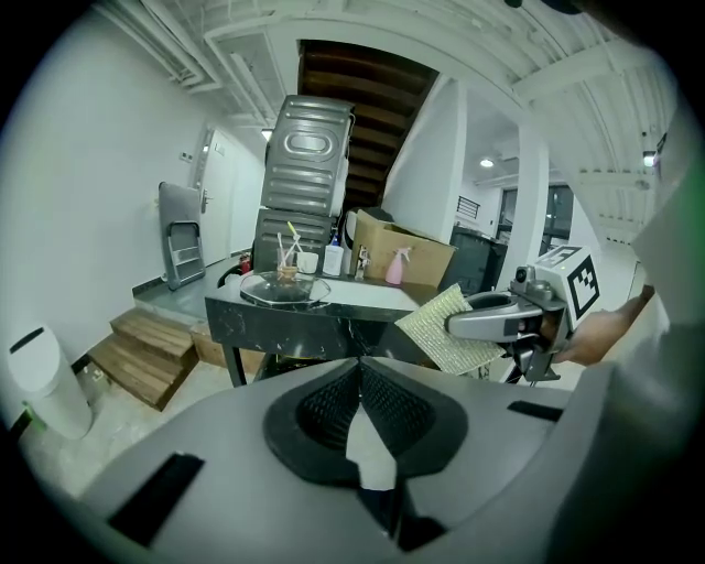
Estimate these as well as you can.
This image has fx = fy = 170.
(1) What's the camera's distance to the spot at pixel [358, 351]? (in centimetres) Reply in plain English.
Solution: From where the picture was taken, the spot at pixel [358, 351] is about 47.3 centimeters away.
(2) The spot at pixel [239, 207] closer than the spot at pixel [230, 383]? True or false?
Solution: false
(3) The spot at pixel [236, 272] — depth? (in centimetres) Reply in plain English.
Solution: Along the camera's viewing axis, the spot at pixel [236, 272] is 139.1 centimeters out.
